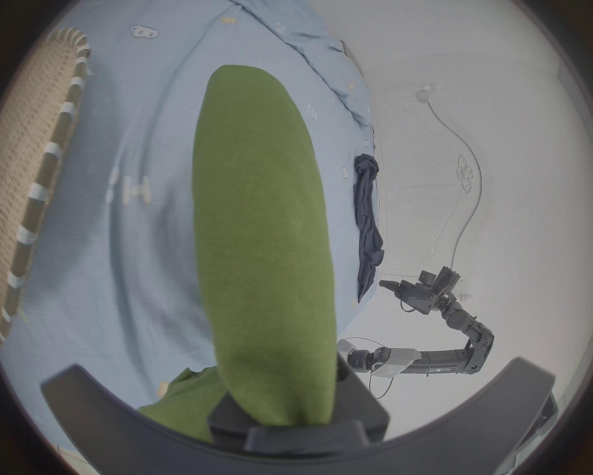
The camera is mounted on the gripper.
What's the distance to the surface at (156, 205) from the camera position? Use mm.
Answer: Around 133 mm.
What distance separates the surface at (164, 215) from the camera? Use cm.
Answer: The surface at (164, 215) sits about 14.1 cm away.
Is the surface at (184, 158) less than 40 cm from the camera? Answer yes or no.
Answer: Yes
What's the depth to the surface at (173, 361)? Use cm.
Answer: Approximately 13.3 cm.
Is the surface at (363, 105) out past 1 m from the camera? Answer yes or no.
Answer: No
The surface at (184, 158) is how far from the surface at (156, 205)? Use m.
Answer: It's about 0.064 m.
